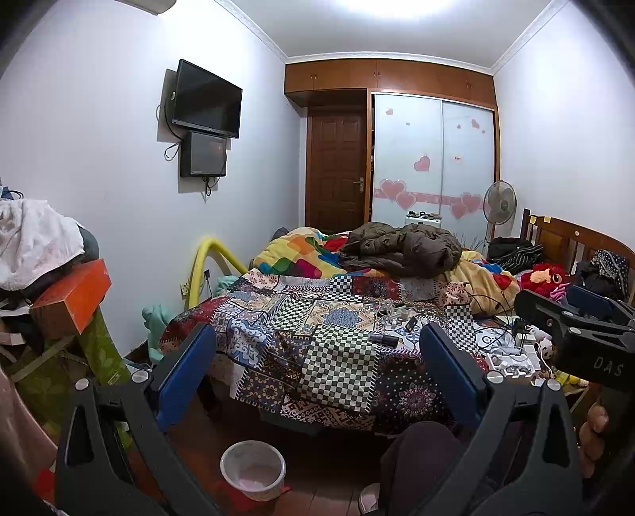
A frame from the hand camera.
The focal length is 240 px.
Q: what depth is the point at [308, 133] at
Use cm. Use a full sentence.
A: The estimated depth of the point at [308, 133] from the camera is 310.9 cm.
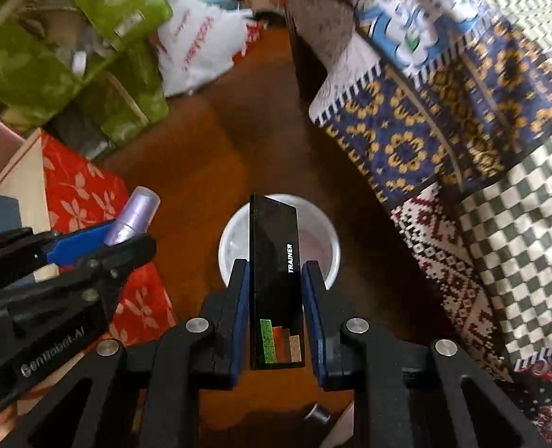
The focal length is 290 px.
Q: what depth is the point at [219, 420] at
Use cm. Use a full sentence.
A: The estimated depth of the point at [219, 420] from the camera is 57.4 cm.
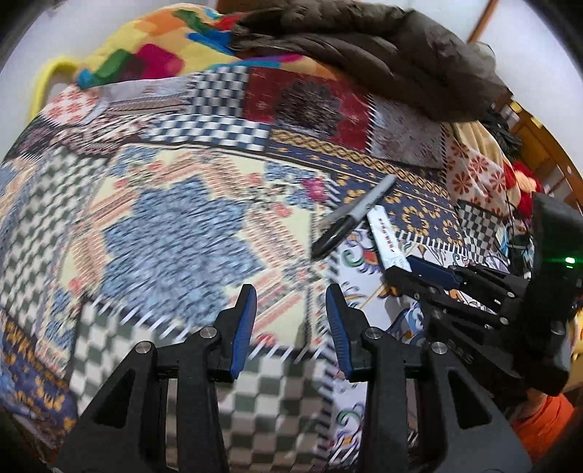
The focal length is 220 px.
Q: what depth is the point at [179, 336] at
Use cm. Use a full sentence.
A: The estimated depth of the point at [179, 336] from the camera is 12.1 cm.
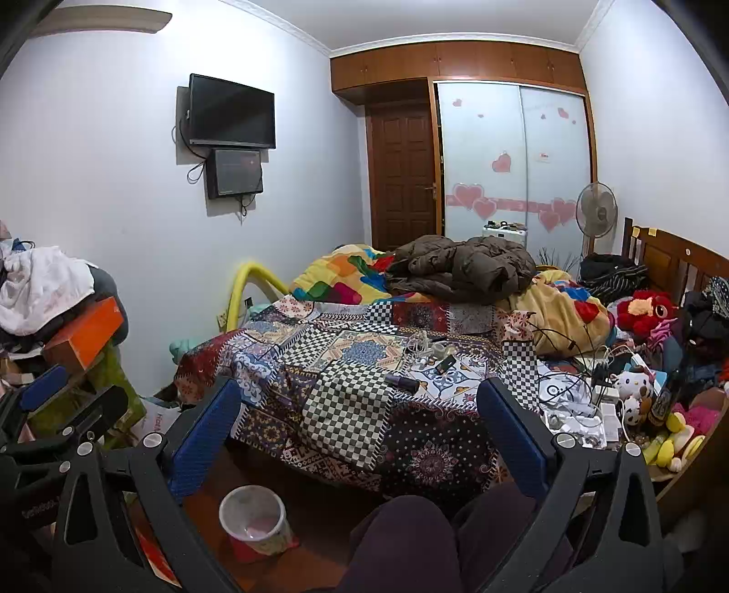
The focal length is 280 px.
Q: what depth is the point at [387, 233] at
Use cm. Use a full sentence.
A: The estimated depth of the point at [387, 233] from the camera is 330.3 cm.
